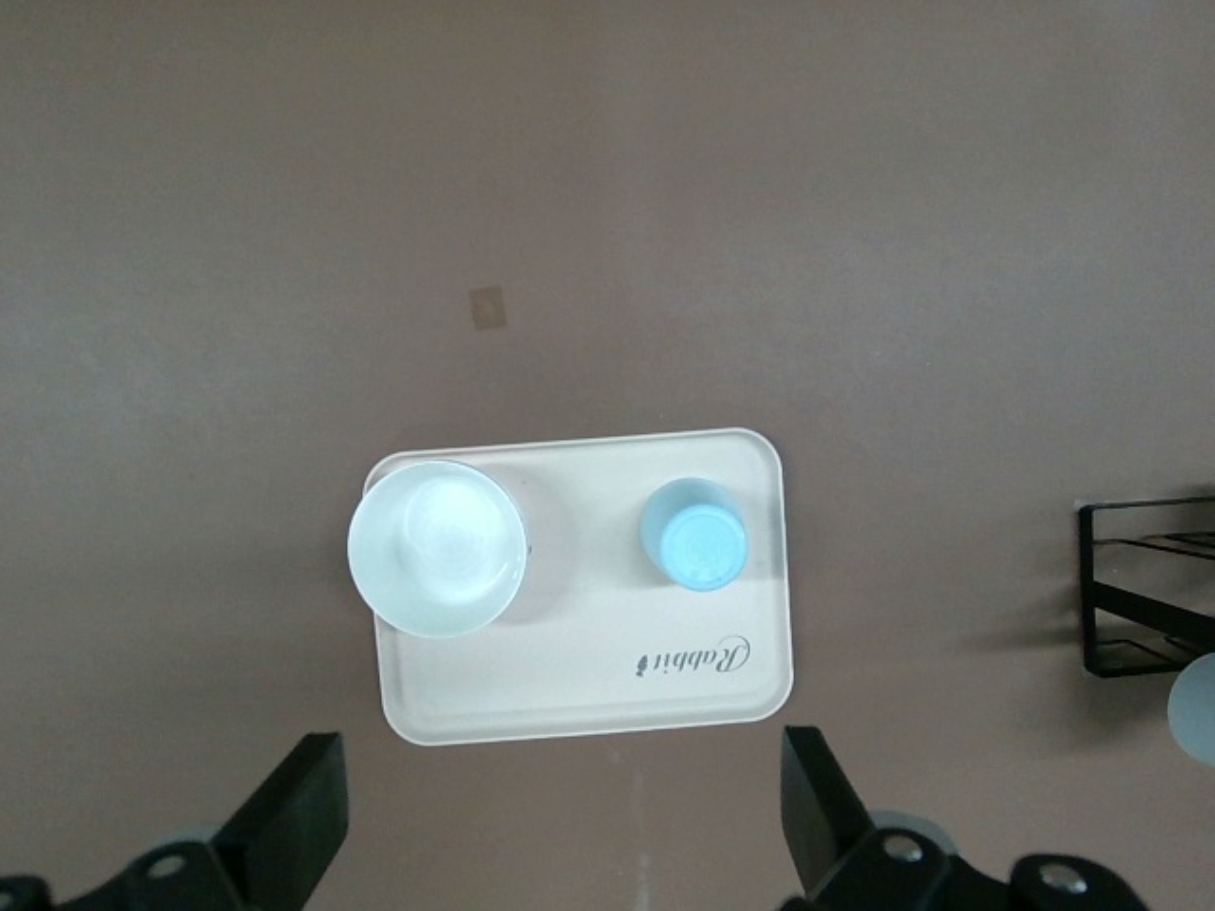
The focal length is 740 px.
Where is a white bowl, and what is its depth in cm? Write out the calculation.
Position in the image: (435, 547)
Edges: (348, 550), (526, 550)
Size in pixels = 526 - 348 = 178 px
Real size: about 11.8 cm
Distance = focal length * real size / size in pixels = 740 * 11.8 / 178 = 49.1 cm
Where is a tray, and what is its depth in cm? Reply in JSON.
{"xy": [570, 705], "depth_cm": 55.7}
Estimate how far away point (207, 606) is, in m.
0.551
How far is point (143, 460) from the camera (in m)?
0.543
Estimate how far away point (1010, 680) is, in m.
0.564
